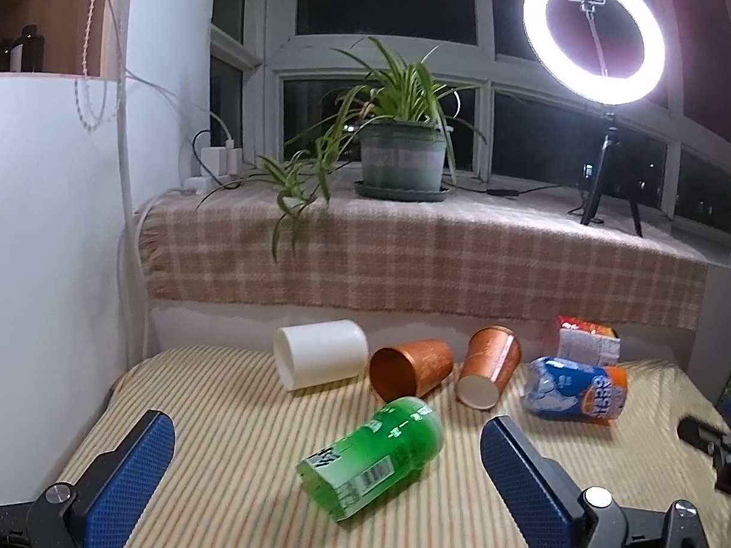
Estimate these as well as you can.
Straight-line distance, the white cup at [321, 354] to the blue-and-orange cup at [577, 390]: 29.9 cm.
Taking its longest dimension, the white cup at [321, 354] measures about 12.0 cm.
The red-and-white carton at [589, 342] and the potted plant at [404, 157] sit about 36.3 cm from each other.
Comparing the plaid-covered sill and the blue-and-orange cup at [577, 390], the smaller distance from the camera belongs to the blue-and-orange cup.
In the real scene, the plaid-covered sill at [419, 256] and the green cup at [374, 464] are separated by 27.8 cm, point to point.
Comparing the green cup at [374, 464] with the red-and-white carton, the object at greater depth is the red-and-white carton.
